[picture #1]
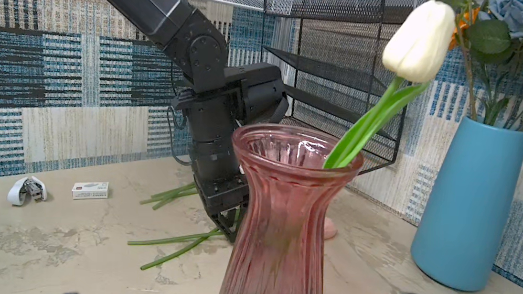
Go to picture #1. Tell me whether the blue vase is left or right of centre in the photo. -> right
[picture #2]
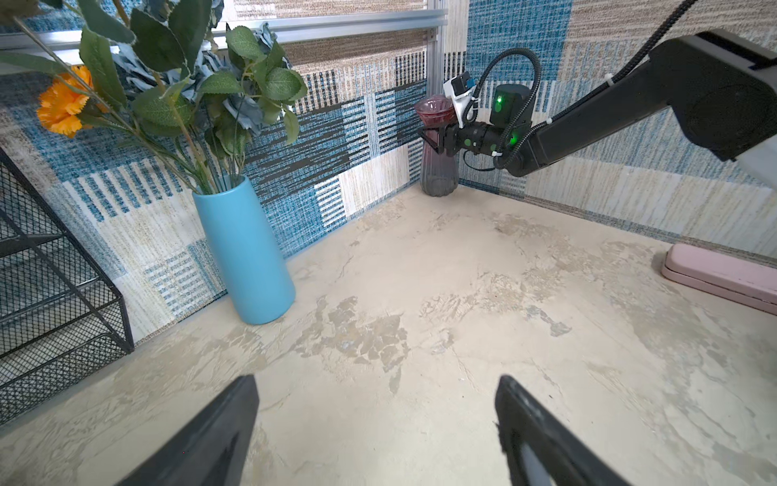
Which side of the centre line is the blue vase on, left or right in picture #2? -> left
